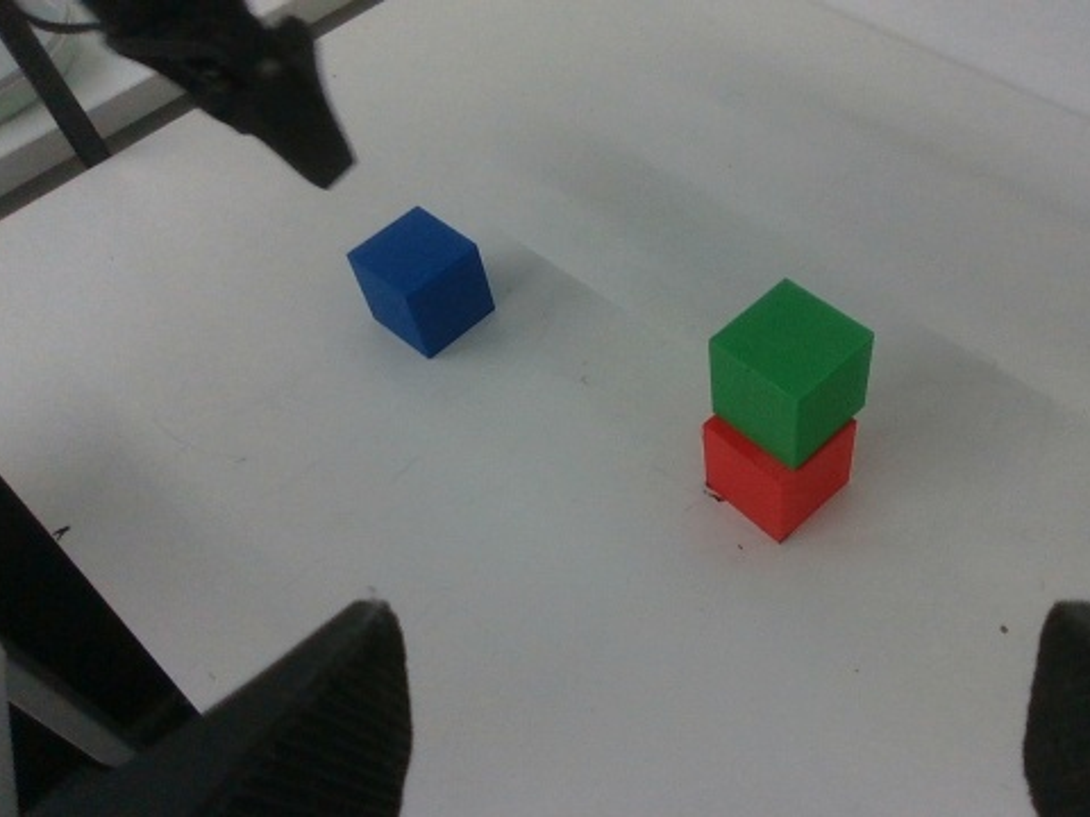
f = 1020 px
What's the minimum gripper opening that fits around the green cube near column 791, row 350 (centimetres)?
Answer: Approximately 6.8 cm.
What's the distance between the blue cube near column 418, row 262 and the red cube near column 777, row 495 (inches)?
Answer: 9.0 in
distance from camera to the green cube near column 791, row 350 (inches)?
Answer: Roughly 16.3 in.
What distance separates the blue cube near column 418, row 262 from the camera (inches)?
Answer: About 21.2 in.
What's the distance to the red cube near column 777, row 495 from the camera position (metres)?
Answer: About 0.454 m from the camera.
